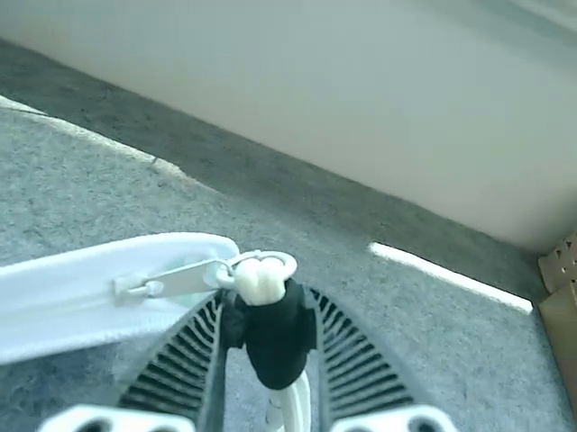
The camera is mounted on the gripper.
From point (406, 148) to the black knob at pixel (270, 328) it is 40 centimetres.
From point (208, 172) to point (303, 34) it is 17 centimetres.
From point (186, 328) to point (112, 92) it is 45 centimetres.
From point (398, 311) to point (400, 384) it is 30 centimetres.
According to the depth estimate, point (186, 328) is 10 centimetres from the camera.
